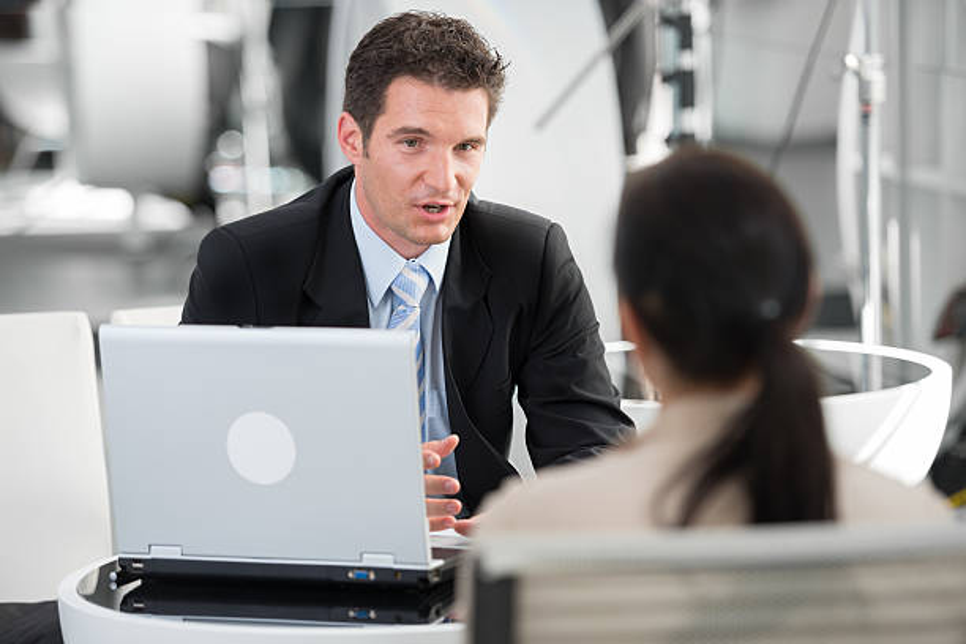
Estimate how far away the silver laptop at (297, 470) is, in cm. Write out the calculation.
Opposite edges: (105, 454), (423, 454)
Physical span ≈ 32.5 cm
Span in pixels = 423 - 105 = 318 px
Focal length ≈ 3380 px
Distance = focal length * physical span / span in pixels = 3380 * 32.5 / 318 = 345.4 cm
